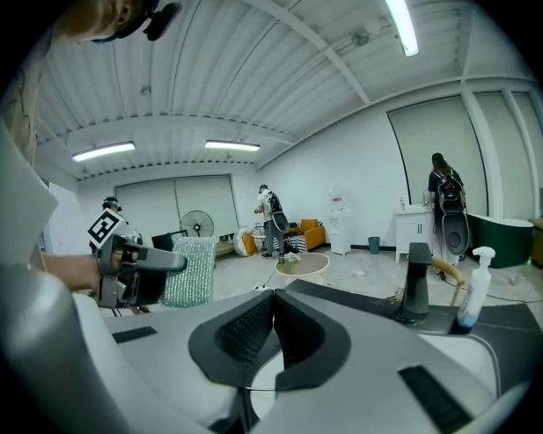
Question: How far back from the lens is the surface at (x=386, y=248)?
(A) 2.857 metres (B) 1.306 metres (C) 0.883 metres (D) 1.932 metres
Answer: (D) 1.932 metres

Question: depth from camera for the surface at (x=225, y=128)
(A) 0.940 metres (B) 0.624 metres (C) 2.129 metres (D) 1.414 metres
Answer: (C) 2.129 metres

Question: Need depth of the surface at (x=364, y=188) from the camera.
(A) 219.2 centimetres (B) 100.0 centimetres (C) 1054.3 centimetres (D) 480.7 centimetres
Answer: (A) 219.2 centimetres

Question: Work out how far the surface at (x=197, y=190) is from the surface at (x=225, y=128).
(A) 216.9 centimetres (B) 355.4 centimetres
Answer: (A) 216.9 centimetres

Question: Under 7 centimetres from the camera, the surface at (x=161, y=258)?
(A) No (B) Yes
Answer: (A) No

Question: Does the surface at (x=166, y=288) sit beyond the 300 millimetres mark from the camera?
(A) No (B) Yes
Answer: (A) No

